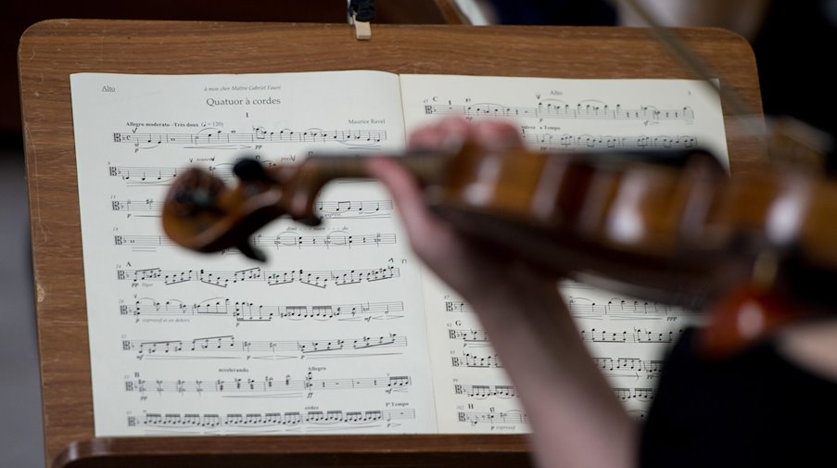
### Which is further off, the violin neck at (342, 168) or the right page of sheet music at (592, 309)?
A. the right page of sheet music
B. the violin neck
A

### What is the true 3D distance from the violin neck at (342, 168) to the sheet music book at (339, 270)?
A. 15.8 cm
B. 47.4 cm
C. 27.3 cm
C

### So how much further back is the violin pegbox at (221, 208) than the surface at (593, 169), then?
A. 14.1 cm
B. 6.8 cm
A

